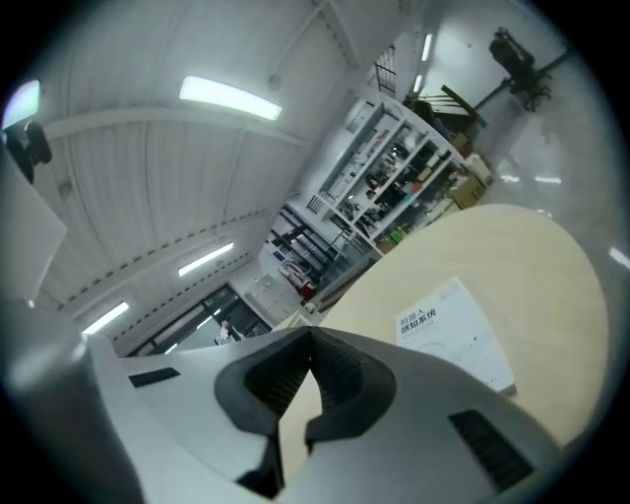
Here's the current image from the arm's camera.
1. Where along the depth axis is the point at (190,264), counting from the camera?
2123 millimeters
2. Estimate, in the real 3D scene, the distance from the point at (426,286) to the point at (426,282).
21 millimeters
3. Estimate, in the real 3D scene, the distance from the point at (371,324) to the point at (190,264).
2800 millimeters
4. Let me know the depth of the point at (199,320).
3282 millimeters
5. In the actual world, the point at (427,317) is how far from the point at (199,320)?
4753 millimeters
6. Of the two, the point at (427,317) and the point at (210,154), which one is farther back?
the point at (210,154)
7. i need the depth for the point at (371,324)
461 millimeters
